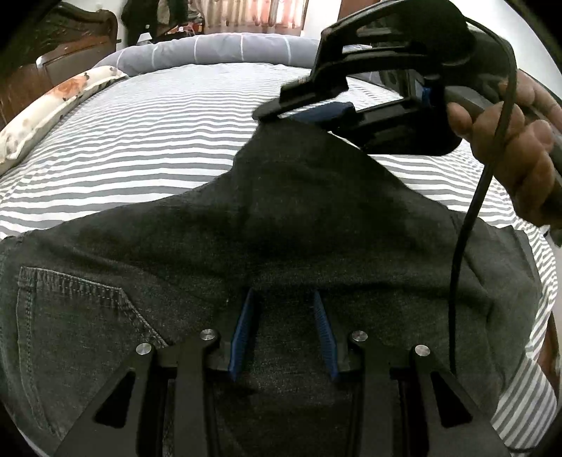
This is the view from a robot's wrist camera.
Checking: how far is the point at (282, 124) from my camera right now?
Approx. 12.3 centimeters.

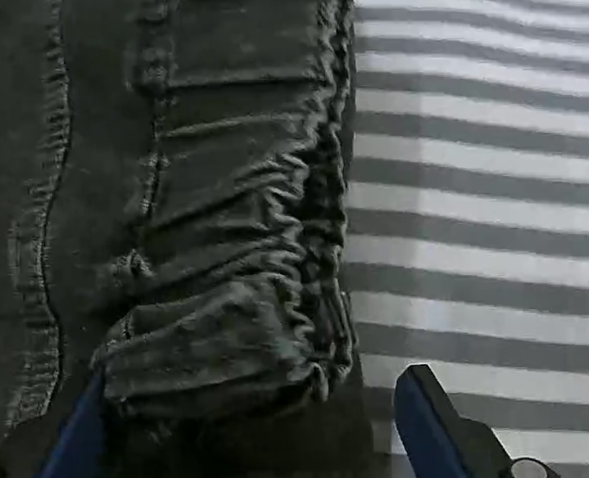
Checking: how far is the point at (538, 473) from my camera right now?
Approx. 7.2 centimeters.

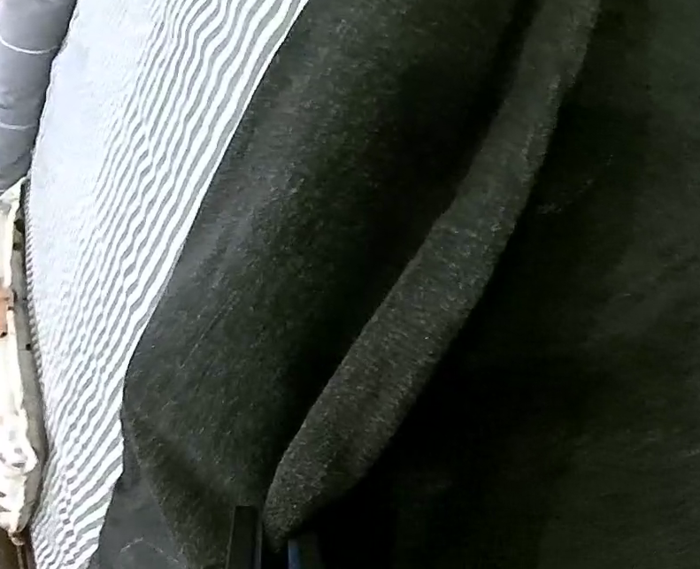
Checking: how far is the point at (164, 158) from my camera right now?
Approx. 37.5 centimeters.

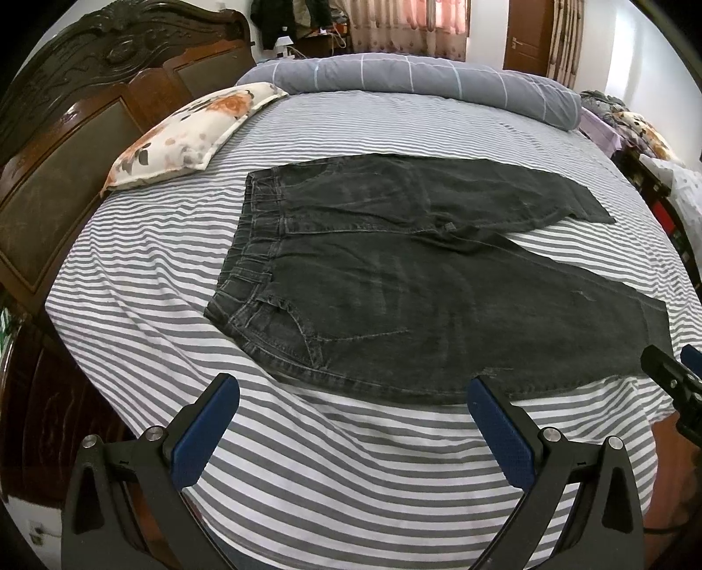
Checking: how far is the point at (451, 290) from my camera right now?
Approx. 32.8 centimeters.

